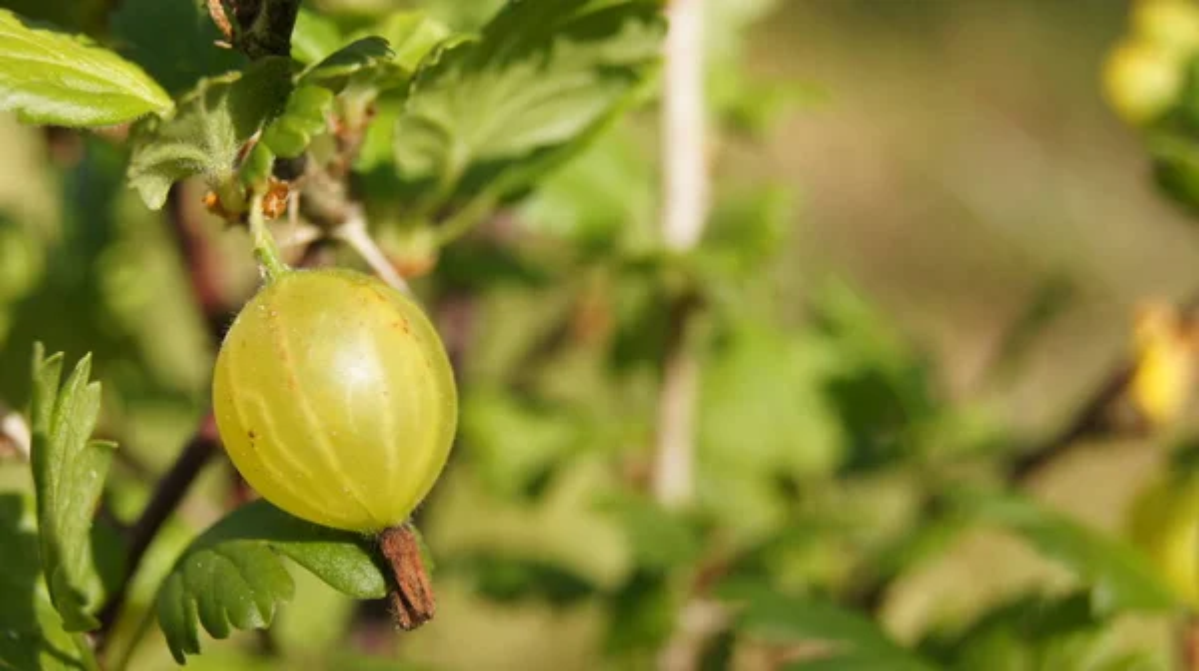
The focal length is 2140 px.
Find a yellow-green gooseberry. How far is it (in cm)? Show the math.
Position in the image: (336, 400)
Endpoints: (282, 274), (392, 526)
Apparent size = √((392 − 282)² + (526 − 274)²) = 275 px
Real size ≈ 1.9 cm
Depth = focal length × real size ÷ apparent size = 2140 × 1.9 ÷ 275 = 14.8 cm
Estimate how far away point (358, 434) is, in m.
0.15
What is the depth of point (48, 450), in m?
0.15
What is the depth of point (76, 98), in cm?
14.9
